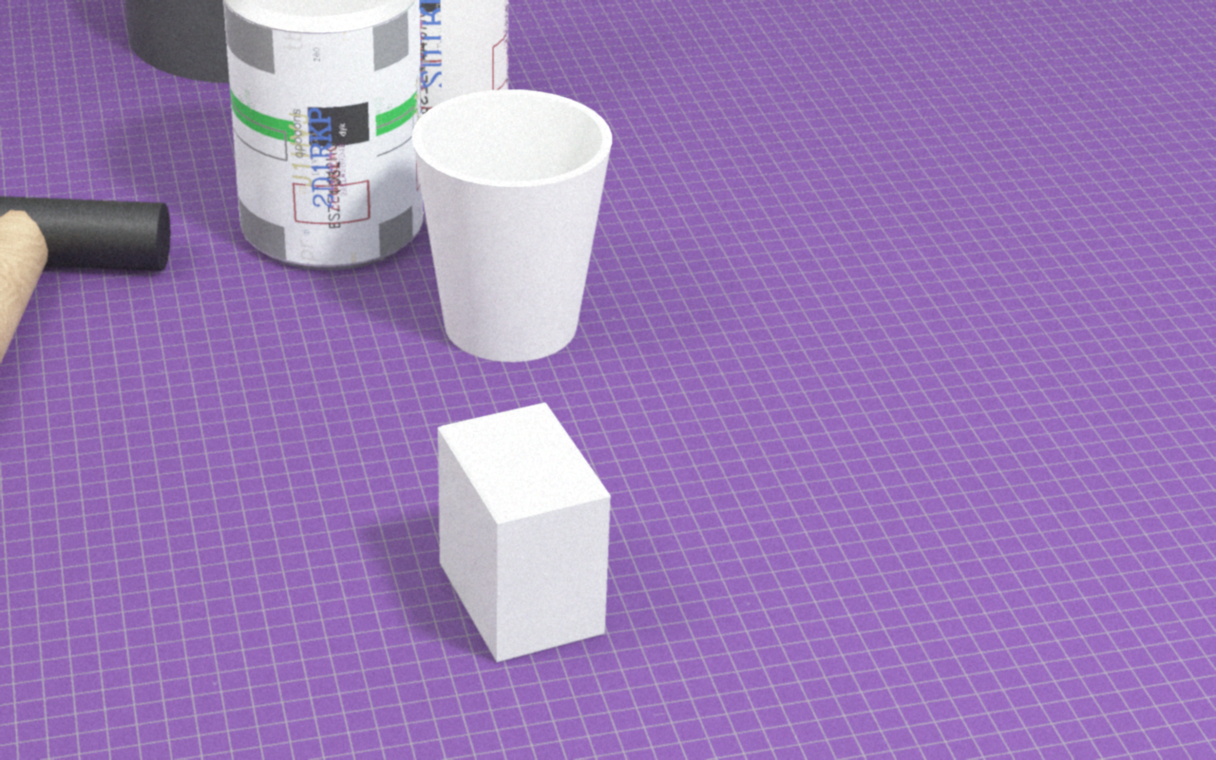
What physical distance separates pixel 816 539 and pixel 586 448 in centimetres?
9.2

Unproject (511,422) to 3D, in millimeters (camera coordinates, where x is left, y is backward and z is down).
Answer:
(31, -699, 13)

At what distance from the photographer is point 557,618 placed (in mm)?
690

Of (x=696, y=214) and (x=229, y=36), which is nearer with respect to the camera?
(x=229, y=36)

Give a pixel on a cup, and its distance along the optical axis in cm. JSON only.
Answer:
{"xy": [511, 228], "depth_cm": 78.4}

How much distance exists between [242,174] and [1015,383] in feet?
1.017

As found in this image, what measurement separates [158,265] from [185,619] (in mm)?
203

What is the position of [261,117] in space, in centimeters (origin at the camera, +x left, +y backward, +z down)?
(13.2, -83.9, -10.0)

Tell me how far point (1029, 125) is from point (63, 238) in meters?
0.429

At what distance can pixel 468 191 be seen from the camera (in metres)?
0.777

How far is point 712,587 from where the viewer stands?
28.51 inches

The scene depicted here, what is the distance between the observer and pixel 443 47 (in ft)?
3.032

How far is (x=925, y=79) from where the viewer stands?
40.48 inches

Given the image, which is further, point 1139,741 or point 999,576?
point 999,576

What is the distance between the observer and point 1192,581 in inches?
28.91

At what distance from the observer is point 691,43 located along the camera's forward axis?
3.449 feet

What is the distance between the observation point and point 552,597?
684mm

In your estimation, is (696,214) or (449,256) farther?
(696,214)
